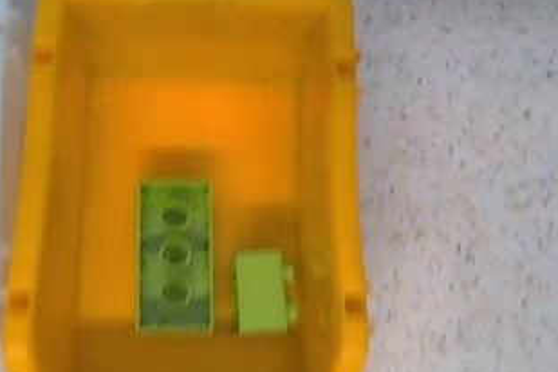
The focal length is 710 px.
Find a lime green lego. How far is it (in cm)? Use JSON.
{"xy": [177, 304], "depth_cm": 28.7}
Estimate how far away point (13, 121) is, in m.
0.26
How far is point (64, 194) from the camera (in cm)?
27.0
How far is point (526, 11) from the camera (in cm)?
36.9
